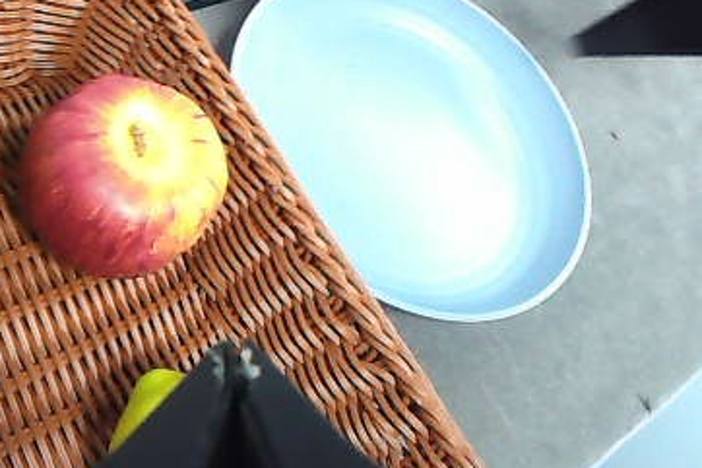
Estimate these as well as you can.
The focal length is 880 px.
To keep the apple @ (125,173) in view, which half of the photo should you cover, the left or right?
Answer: right
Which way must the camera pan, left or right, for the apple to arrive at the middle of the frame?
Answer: left
